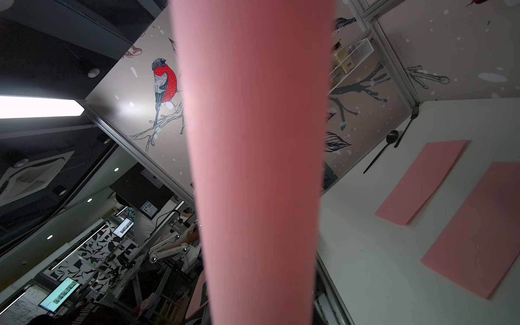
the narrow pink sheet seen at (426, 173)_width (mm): 96
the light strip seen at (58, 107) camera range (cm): 55.9
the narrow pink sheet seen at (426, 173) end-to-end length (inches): 11.8
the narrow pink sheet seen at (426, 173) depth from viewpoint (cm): 54.3
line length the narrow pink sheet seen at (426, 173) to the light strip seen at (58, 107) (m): 1.131
